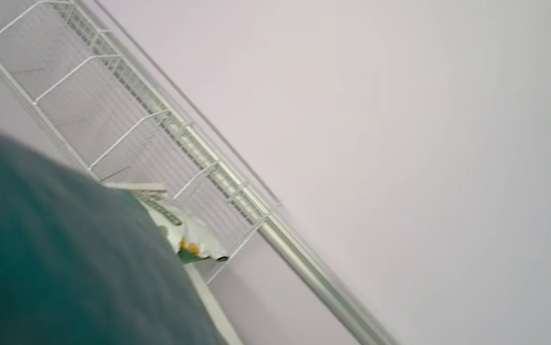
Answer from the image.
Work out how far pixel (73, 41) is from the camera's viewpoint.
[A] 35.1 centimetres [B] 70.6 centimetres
[B] 70.6 centimetres

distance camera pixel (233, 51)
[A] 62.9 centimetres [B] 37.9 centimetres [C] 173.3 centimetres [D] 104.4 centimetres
[A] 62.9 centimetres

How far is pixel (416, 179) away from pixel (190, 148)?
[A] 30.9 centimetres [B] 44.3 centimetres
[A] 30.9 centimetres

